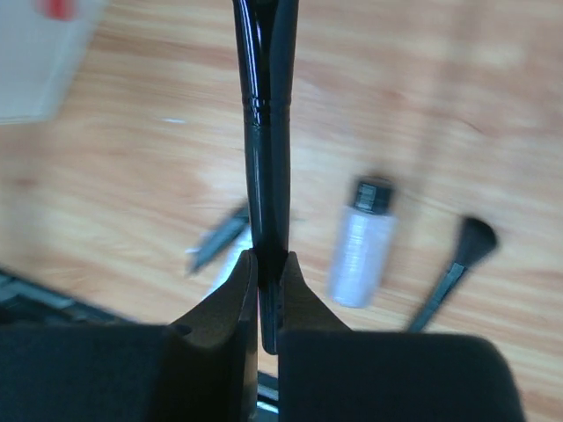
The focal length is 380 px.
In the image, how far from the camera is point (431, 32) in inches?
9.39

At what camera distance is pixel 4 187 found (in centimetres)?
41.7

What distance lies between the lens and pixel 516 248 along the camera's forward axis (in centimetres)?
25.4

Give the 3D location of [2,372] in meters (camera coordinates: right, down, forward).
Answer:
(-0.023, 0.013, 0.031)

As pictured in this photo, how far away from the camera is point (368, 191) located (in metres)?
0.250

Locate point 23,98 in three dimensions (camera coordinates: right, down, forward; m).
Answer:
(-0.219, -0.095, 0.321)

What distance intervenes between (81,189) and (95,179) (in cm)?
2.3

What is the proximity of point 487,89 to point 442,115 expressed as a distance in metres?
0.031

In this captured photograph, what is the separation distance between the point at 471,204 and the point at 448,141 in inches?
1.83

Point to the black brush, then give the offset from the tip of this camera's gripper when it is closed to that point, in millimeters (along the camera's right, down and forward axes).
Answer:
(267, 158), offset (0, -34, -37)

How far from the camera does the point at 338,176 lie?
284mm

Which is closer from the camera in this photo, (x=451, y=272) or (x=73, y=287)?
(x=451, y=272)

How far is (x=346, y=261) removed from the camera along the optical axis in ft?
0.881

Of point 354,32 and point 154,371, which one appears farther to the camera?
point 354,32

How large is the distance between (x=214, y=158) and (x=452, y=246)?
0.198m

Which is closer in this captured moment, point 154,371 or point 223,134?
point 154,371

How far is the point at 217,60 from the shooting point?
0.293 meters

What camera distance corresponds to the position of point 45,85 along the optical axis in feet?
1.083
